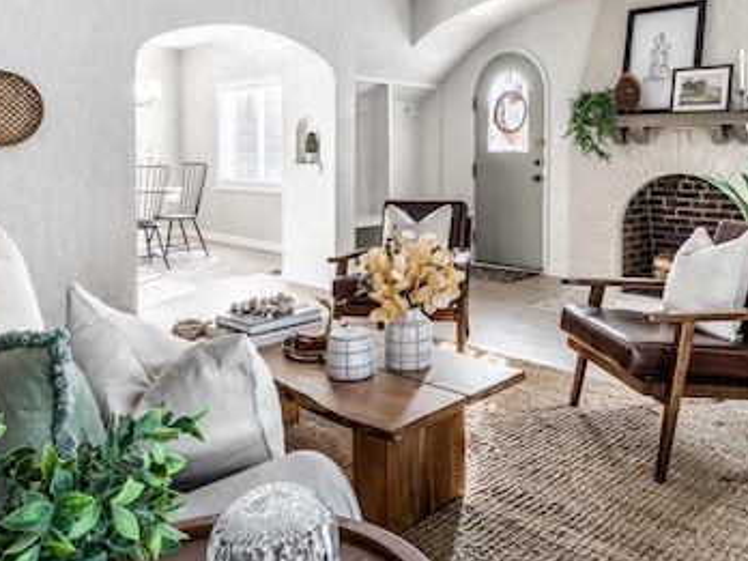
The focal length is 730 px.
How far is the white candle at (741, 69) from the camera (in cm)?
510.2
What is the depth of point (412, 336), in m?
2.48
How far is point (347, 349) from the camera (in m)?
2.37
